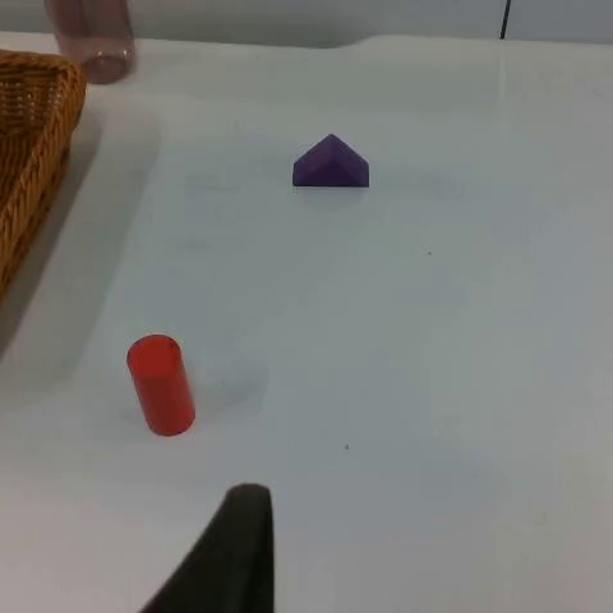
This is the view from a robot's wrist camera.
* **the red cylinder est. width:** 2.8 centimetres
